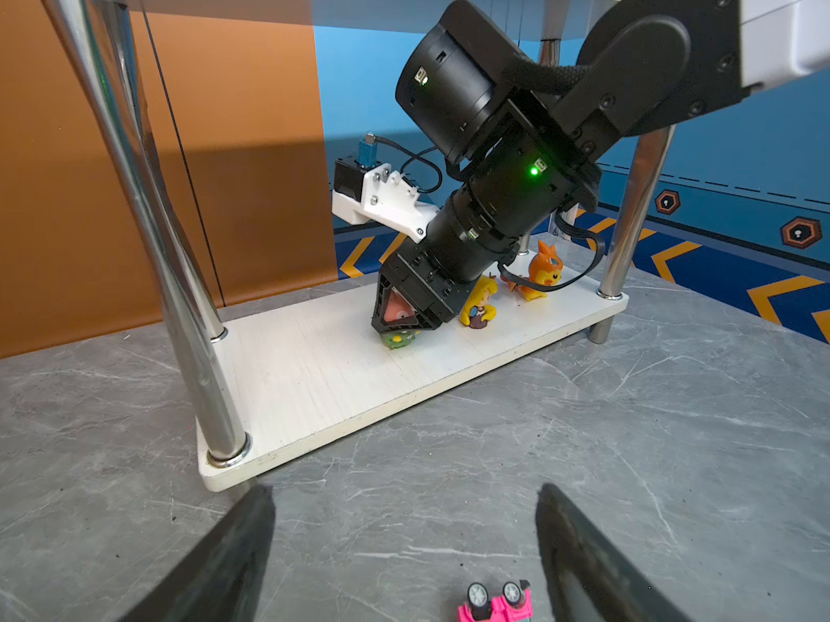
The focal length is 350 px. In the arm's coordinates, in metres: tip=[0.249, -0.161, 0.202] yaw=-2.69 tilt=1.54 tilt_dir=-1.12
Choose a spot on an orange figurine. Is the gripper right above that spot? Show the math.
Orange figurine: at (541, 272)
Going straight down, the gripper lands: below the image
Error right in the image ≈ 0.169 m
Error up in the image ≈ 0.318 m
Image right, in the arm's axes = (cos(yaw), sin(yaw)) = (cos(-2.69), sin(-2.69)) = (-0.900, -0.436)
Image up, in the arm's axes = (-sin(yaw), cos(yaw)) = (0.436, -0.900)
Move = error right * image right + error up * image up = 0.169 * (-0.900, -0.436) + 0.318 * (0.436, -0.900) = (-0.013, -0.360) m
Goal = tip + move = (0.249, -0.161) + (-0.013, -0.360) = (0.236, -0.521) m
Distance to move = sqrt((-0.013)^2 + (-0.360)^2) = 0.360 m
Lined up (within 0.02 m)? 0.360 >= 0.02, so no
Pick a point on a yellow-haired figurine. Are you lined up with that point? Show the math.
Yellow-haired figurine: at (479, 307)
Going straight down, the gripper lands: below the image
Error right in the image ≈ 0.089 m
Error up in the image ≈ 0.275 m
Image right, in the arm's axes = (cos(yaw), sin(yaw)) = (cos(-2.69), sin(-2.69)) = (-0.900, -0.436)
Image up, in the arm's axes = (-sin(yaw), cos(yaw)) = (0.436, -0.900)
Move = error right * image right + error up * image up = 0.089 * (-0.900, -0.436) + 0.275 * (0.436, -0.900) = (0.040, -0.286) m
Goal = tip + move = (0.249, -0.161) + (0.040, -0.286) = (0.289, -0.447) m
Distance to move = sqrt(0.040^2 + (-0.286)^2) = 0.289 m
Lined up (within 0.02 m)? 0.289 >= 0.02, so no
